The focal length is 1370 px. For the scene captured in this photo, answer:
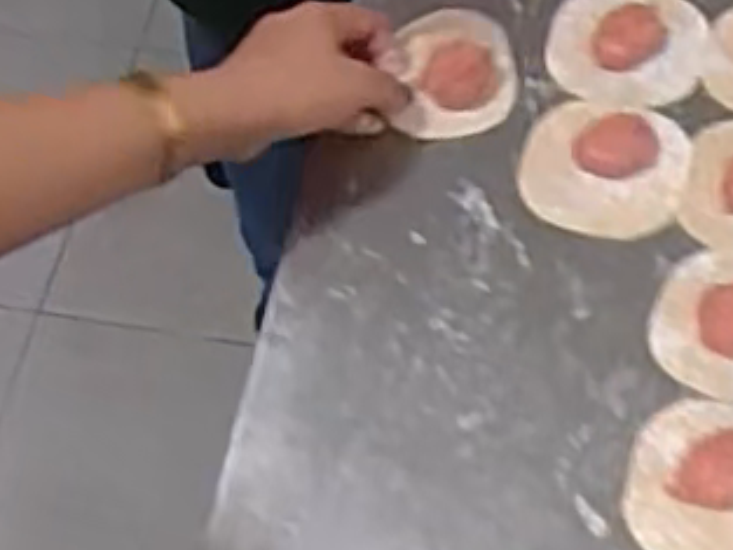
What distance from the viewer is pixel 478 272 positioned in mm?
653

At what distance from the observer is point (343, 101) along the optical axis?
0.625 metres

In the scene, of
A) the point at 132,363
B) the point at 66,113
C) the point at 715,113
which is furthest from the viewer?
the point at 132,363

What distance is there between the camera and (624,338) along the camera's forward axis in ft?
2.062

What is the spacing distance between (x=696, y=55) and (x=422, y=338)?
21.3cm

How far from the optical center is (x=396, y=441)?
0.608m

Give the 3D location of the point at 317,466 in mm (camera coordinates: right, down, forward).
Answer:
(-22, 84, 606)

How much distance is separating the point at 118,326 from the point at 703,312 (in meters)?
1.011

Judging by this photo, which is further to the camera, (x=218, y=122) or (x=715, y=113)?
(x=715, y=113)

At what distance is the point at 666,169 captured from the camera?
67.1 cm

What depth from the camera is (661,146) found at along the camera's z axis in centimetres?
67.7

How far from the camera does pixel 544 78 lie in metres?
0.707

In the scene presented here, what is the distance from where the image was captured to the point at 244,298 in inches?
61.54

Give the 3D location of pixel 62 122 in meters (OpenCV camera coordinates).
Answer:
(-0.117, -0.058, 0.528)

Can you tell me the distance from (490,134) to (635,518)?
210 millimetres

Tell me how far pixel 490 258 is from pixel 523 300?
1.08 inches

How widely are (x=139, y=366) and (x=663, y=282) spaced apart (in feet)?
3.185

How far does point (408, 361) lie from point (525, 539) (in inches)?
3.88

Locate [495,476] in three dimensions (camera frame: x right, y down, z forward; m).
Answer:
(0.056, 0.087, 0.596)

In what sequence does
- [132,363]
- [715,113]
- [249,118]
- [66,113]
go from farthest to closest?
[132,363] > [715,113] > [249,118] > [66,113]

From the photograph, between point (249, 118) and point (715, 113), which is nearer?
point (249, 118)

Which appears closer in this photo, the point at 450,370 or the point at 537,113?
the point at 450,370

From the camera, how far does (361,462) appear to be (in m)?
0.604
